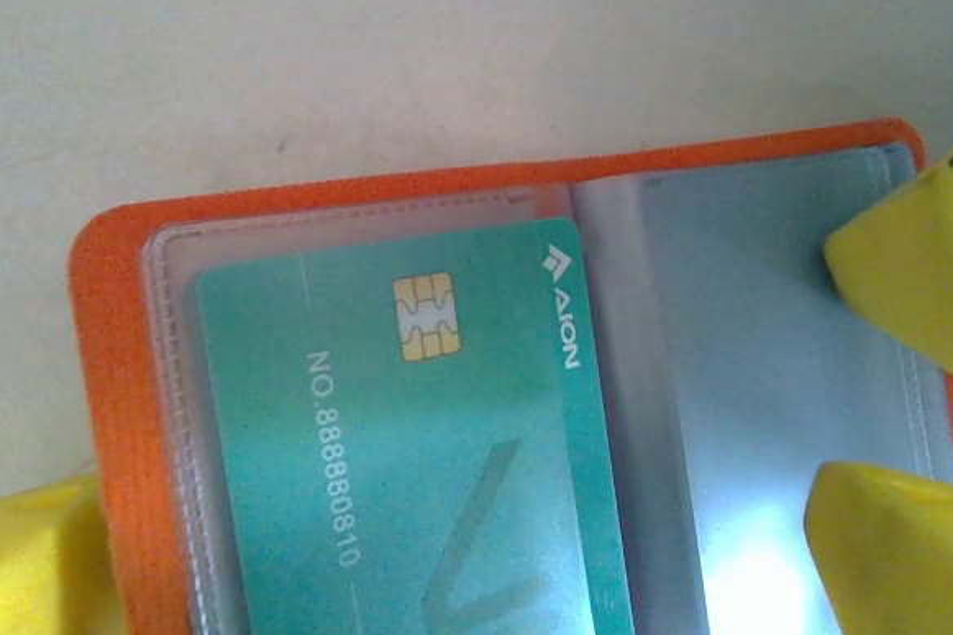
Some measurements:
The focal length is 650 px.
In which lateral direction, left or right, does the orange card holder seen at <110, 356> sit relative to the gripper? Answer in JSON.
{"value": "left"}
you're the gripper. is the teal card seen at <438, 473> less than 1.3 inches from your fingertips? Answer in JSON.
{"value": true}
